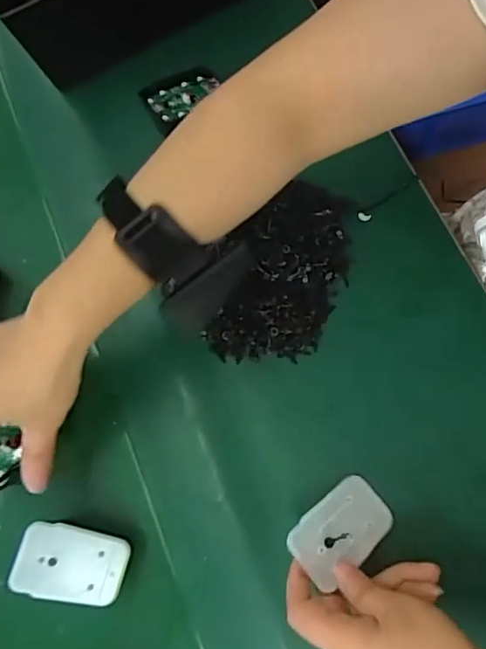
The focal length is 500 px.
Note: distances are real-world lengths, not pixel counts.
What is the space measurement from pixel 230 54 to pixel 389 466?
1.368 ft

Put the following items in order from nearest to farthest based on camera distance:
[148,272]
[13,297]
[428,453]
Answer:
1. [148,272]
2. [428,453]
3. [13,297]

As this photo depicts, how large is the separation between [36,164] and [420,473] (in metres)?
0.425

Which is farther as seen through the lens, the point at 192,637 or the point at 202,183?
the point at 192,637

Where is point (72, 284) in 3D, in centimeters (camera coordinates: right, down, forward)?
(-9.7, -2.5, 30.6)

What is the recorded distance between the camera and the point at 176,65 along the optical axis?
1.571 feet

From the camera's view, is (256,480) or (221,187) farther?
(256,480)

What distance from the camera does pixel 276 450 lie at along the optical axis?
39.3 cm

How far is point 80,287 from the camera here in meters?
0.305

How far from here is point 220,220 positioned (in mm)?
325

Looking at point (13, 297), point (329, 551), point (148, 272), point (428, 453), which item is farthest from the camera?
point (13, 297)

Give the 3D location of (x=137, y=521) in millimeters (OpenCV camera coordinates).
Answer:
(-75, 143, 398)

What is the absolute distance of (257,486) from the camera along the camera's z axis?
1.279 ft

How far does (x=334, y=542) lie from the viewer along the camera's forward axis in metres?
0.343

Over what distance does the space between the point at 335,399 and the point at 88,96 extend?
0.350 meters

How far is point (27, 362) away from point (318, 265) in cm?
21.2

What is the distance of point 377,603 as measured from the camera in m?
0.297

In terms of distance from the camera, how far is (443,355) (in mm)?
375

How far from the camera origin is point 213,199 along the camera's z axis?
1.037 feet

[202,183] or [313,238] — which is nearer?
[202,183]

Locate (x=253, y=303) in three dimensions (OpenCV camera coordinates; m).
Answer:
(0.010, -0.017, 0.392)

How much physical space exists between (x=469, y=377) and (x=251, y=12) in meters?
0.393

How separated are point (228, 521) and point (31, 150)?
0.362 meters
